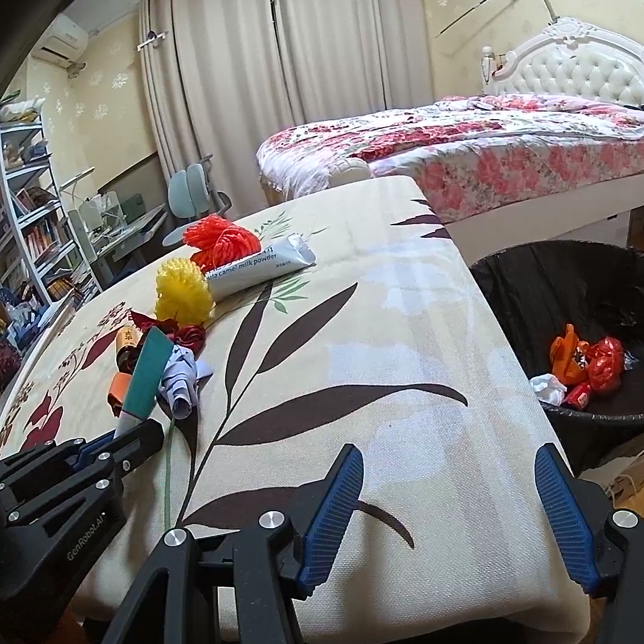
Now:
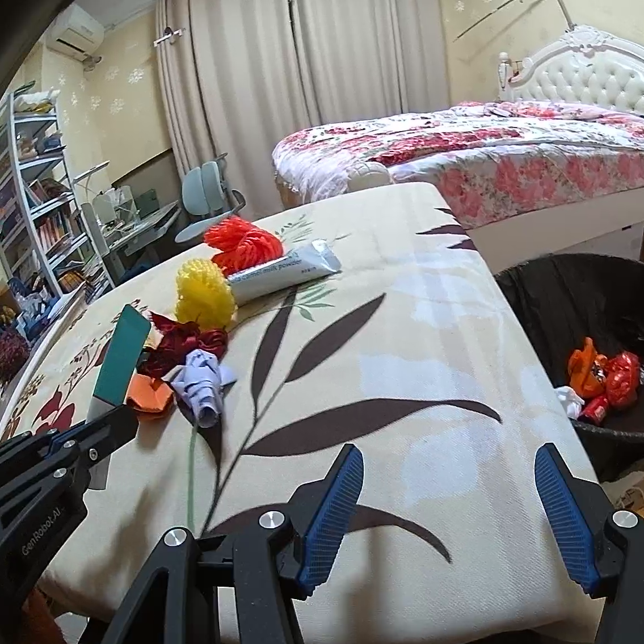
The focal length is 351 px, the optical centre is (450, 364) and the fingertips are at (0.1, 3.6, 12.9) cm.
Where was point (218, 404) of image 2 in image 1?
[192, 396]
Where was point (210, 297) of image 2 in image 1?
[187, 294]
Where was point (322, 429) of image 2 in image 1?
[291, 417]
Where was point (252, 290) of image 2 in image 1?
[228, 286]
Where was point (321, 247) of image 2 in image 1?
[296, 241]
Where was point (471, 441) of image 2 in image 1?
[437, 424]
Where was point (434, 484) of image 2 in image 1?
[398, 468]
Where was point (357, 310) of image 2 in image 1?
[329, 300]
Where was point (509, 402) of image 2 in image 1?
[476, 384]
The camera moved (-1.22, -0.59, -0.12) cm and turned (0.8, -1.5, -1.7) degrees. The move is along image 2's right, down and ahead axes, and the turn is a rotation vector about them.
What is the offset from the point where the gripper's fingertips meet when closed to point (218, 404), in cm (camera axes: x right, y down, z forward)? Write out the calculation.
Same point in image 1: (192, 396)
Lens distortion: too large to triangulate
Estimated depth: about 15.2 cm
Right of the camera: about -12.0 cm
Down from the camera: about 2.1 cm
Offset = (right, down, depth) - fingertips = (-12.0, 2.1, 15.2) - (0.1, 3.6, 12.9) = (-12.1, -1.5, 2.3) cm
If I closed now, would that point be between the fingertips? no
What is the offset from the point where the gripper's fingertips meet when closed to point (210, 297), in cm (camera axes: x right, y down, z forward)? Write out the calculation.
Same point in image 1: (187, 294)
Lens distortion: too large to triangulate
Estimated depth: about 20.5 cm
Right of the camera: about -17.1 cm
Down from the camera: about -4.8 cm
Offset = (right, down, depth) - fingertips = (-17.1, -4.8, 20.5) - (0.1, 3.6, 12.9) = (-17.2, -8.4, 7.6) cm
If I closed now, would that point be between the fingertips? no
